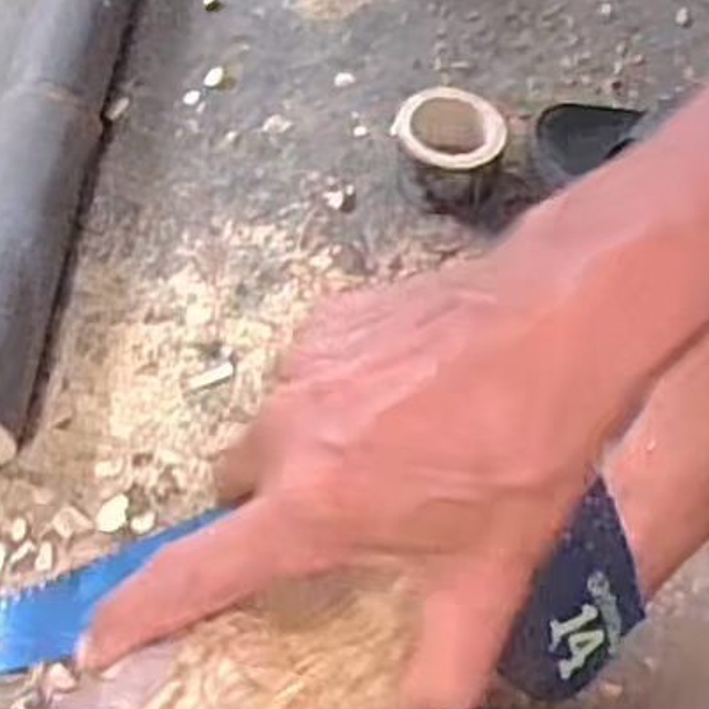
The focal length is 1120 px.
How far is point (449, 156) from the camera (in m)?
0.771
